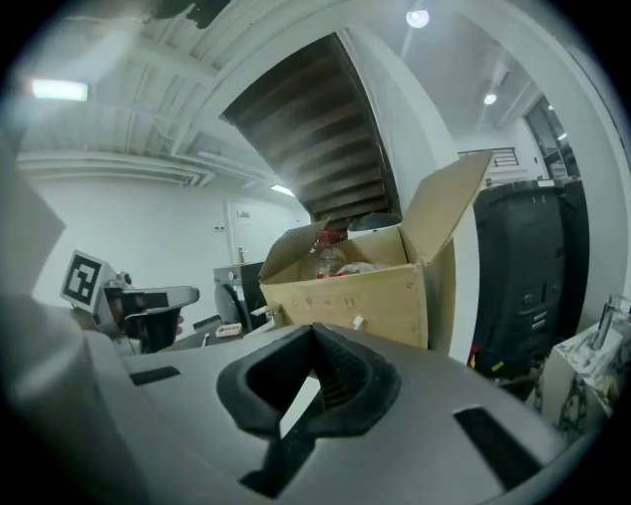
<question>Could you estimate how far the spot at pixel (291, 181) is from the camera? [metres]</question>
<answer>It's roughly 1.997 metres from the lens.</answer>
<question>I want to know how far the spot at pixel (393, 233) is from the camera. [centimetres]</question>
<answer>It's about 75.8 centimetres away.</answer>
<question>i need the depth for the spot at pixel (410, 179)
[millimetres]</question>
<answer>It's roughly 923 millimetres from the lens.</answer>
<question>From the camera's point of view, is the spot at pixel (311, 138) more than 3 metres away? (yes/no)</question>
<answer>No</answer>
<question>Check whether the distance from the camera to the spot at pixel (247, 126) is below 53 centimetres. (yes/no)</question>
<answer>No</answer>
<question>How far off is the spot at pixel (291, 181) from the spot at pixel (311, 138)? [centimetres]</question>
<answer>Close to 69.3 centimetres.</answer>
